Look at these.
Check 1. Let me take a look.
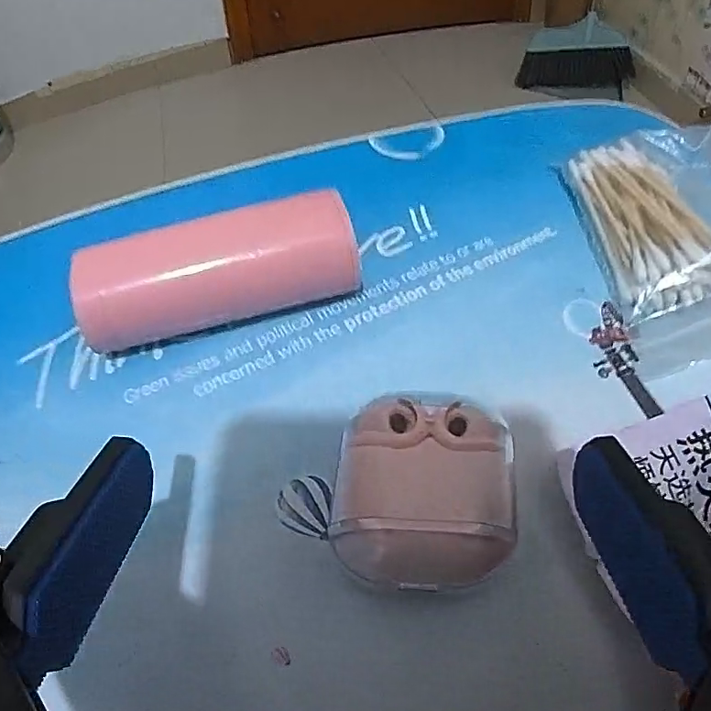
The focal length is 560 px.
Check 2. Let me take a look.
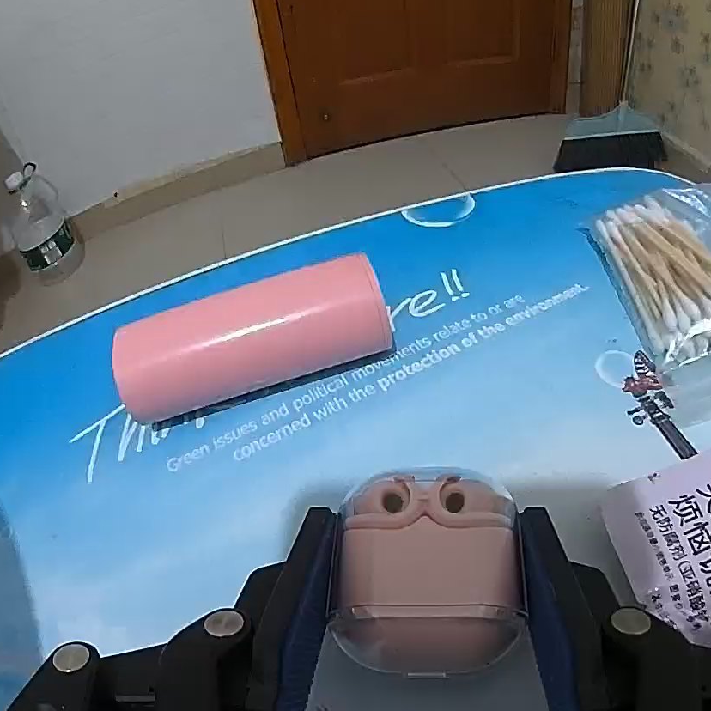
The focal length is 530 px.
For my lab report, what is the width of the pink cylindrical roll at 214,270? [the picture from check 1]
approx. 0.03 m
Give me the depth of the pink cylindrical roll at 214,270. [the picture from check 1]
approx. 0.16 m
